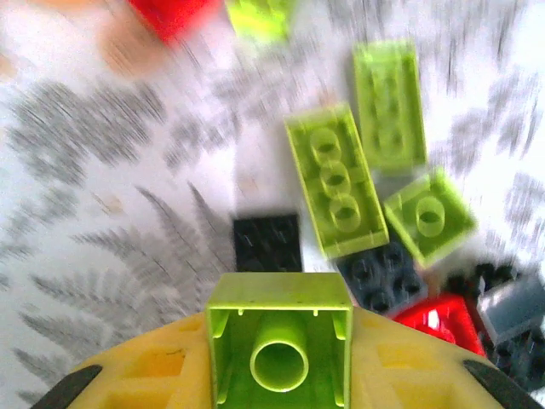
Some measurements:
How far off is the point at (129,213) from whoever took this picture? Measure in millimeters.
176 mm
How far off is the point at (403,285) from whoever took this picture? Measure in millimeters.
146 mm
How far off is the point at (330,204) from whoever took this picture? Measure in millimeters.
153 mm
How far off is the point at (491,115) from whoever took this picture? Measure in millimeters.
177 mm
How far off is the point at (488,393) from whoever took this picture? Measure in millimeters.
54 mm
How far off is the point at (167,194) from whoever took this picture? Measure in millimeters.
176 mm
